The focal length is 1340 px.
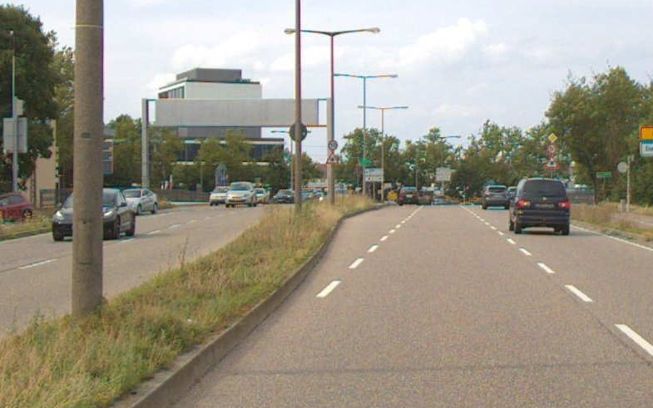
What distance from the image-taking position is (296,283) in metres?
18.7

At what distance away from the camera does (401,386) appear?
1002 cm

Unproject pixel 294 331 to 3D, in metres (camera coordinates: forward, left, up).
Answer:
(13.52, 0.32, -1.22)

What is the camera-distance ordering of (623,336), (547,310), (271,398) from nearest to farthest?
(271,398)
(623,336)
(547,310)

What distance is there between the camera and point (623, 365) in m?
11.1

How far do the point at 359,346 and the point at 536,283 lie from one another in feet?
27.0

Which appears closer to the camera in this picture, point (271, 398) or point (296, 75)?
point (271, 398)

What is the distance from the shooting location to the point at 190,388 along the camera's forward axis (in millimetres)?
9658

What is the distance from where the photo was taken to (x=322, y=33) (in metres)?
79.9

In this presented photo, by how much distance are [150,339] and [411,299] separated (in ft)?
26.4

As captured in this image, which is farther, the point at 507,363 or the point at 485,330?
the point at 485,330

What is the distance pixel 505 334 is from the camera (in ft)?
43.8

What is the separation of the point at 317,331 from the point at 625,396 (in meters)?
4.59

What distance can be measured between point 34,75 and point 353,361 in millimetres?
71194

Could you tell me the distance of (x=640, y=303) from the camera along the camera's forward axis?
56.1 ft

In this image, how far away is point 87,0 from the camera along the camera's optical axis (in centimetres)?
1027

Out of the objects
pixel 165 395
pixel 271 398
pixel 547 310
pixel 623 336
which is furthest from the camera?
pixel 547 310

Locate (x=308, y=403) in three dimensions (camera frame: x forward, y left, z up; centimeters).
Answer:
(927, 12, -130)

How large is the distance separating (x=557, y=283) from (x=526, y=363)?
30.1 ft

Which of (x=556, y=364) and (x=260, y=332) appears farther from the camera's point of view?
(x=260, y=332)

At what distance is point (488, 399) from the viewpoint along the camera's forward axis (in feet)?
31.2

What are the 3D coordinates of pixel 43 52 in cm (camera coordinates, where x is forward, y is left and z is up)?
(7982, 1639, 844)

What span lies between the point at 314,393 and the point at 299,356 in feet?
6.61
